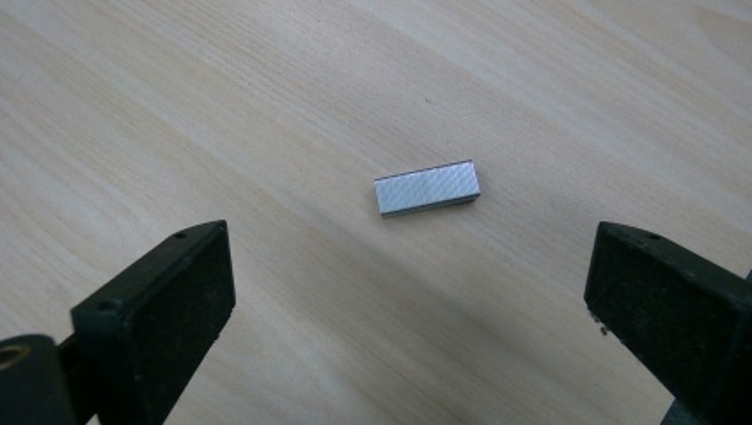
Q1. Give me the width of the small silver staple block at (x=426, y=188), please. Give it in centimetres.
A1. About 1.3 cm, judging by the image.

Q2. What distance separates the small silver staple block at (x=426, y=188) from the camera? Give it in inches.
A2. The camera is 5.1 in from the small silver staple block at (x=426, y=188).

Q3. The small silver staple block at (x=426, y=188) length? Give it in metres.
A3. Looks like 0.035 m.

